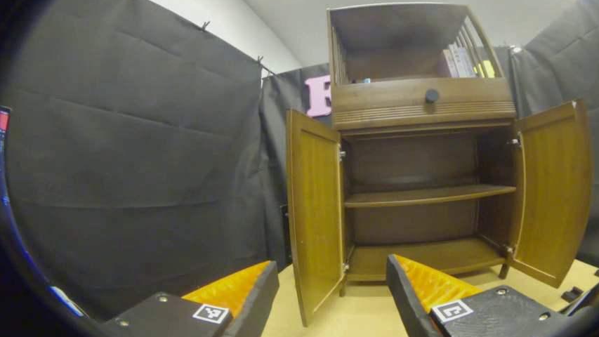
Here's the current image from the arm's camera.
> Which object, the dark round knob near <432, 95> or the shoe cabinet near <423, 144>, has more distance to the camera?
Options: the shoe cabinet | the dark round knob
the shoe cabinet
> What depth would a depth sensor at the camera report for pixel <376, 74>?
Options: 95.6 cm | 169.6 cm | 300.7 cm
95.6 cm
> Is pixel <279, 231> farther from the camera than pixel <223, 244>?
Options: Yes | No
Yes
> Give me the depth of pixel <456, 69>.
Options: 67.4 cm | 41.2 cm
67.4 cm
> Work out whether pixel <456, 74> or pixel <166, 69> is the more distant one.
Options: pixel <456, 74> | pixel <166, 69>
pixel <166, 69>
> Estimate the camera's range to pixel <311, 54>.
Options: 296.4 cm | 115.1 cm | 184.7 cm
296.4 cm
